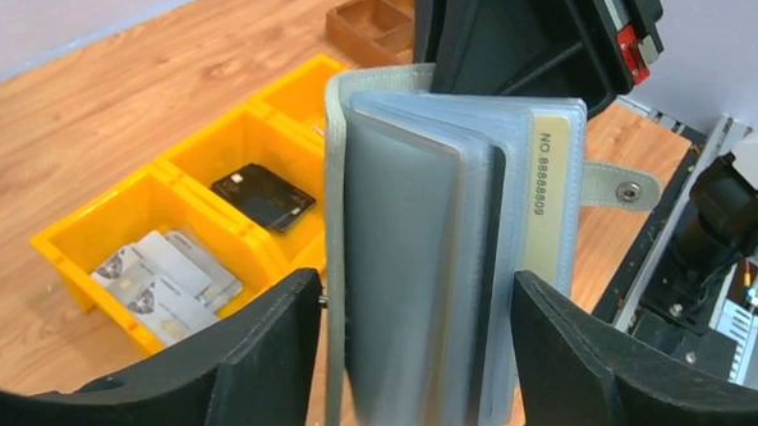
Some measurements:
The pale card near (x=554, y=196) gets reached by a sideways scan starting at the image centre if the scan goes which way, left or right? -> right
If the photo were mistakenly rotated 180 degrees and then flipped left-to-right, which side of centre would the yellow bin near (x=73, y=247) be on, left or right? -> left
